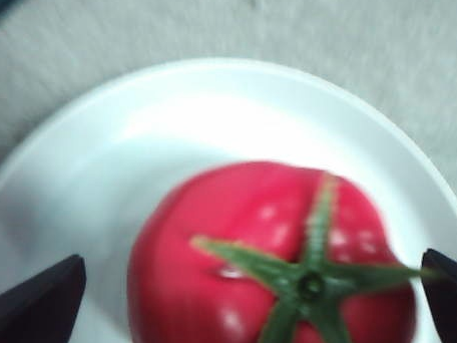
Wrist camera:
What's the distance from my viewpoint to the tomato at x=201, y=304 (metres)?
0.108 m.
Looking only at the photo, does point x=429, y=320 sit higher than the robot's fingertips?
No.
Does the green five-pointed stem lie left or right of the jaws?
Right.
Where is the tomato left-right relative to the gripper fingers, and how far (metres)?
Left 0.014 m.
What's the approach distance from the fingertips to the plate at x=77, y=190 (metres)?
0.049 m.
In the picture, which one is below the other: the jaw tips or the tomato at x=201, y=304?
The tomato at x=201, y=304.
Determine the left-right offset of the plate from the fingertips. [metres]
Left 0.067 m.
